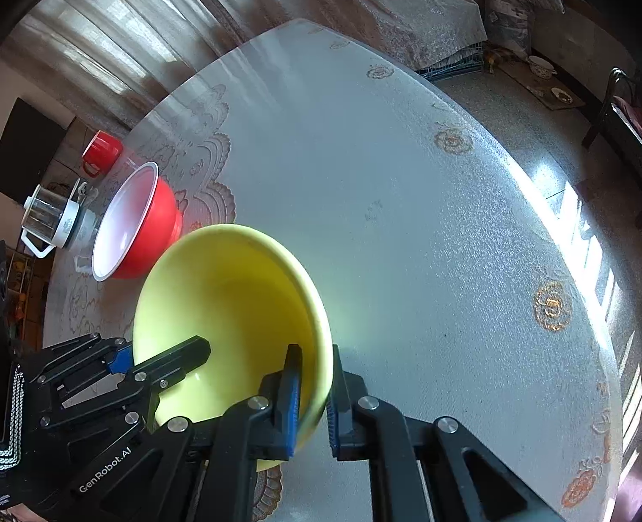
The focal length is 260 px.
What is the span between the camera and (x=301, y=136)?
0.202 metres

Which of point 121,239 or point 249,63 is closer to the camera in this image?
point 121,239

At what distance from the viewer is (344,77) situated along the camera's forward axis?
0.726ft

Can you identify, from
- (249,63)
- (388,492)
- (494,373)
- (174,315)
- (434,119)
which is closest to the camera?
(388,492)

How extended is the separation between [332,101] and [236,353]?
0.727 feet

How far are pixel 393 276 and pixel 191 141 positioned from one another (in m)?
0.300

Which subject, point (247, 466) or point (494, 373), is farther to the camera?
point (494, 373)

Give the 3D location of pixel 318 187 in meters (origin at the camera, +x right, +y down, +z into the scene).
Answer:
(-0.002, -0.051, 0.174)

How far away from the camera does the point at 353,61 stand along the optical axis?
231 millimetres

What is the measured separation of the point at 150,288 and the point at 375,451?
0.139 meters

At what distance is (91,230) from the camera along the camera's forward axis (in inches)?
14.04

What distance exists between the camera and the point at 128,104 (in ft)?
3.624

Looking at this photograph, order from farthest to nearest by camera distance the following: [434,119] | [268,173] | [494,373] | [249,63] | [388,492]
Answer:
[249,63], [268,173], [434,119], [494,373], [388,492]

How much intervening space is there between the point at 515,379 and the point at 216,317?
17.0 centimetres

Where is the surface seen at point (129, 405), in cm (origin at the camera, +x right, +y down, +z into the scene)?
(-8.5, 6.2, 7.9)

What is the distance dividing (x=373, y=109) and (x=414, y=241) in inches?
4.94

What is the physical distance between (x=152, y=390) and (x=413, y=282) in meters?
0.143

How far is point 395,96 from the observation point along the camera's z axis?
0.610 ft

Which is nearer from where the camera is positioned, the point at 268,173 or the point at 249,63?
the point at 268,173

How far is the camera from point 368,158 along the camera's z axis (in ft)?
0.556

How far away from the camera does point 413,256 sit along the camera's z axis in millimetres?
135

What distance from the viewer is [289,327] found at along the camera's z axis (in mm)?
132

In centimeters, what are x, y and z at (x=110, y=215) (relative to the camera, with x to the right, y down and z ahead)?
(-21.9, -5.3, 20.5)
